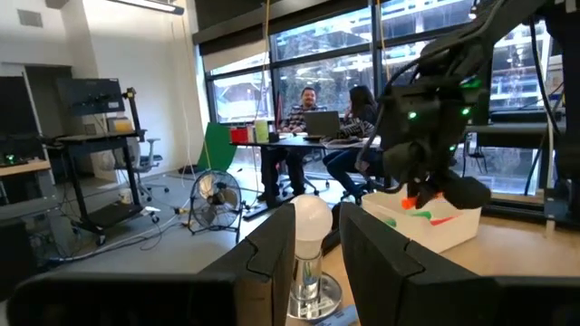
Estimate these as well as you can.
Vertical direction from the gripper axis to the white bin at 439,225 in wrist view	Down
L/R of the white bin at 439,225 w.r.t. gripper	Right
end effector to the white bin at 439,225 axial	31.1 centimetres
